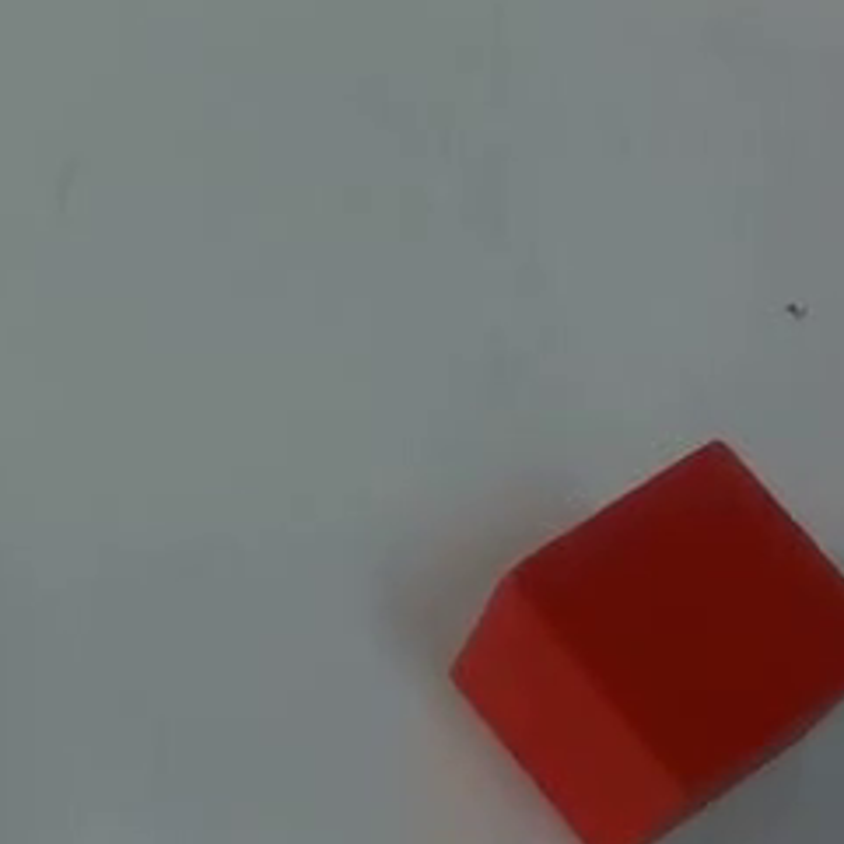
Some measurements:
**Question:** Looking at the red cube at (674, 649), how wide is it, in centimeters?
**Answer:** 6.6 centimeters

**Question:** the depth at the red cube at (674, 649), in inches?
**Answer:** 14.3 inches

